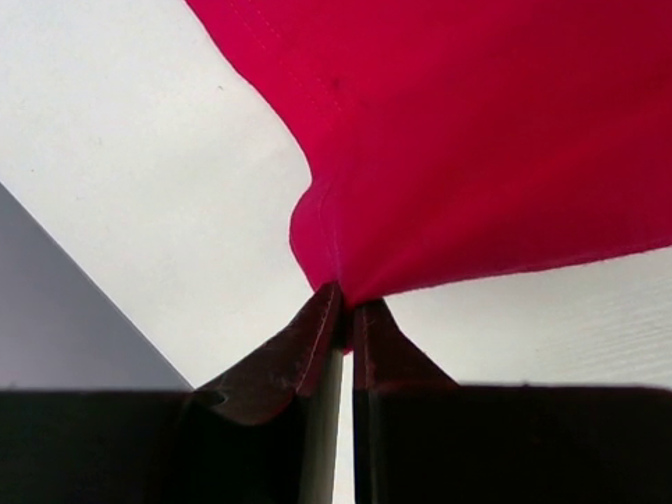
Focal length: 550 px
### Is the spot at pixel (258, 197) less than 6 inches out from the lens? True or false?
false

### From this vantage point, how far off is the spot at pixel (596, 10) (inches)?
5.8 inches

### Give me the depth of the spot at pixel (661, 379). I need it in inches.
7.8 inches

